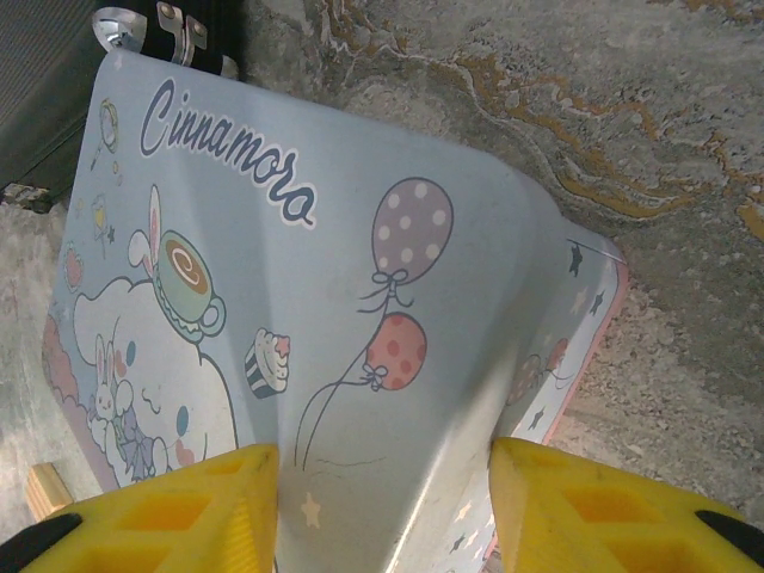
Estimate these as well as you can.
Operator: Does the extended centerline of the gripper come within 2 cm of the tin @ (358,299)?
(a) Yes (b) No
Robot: (b) No
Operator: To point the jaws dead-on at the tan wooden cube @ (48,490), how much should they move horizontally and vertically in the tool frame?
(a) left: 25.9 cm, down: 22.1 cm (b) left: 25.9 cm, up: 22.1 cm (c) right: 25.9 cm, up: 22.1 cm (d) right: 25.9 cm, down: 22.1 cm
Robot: (a) left: 25.9 cm, down: 22.1 cm
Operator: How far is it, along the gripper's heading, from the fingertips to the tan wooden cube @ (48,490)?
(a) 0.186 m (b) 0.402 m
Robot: (a) 0.186 m
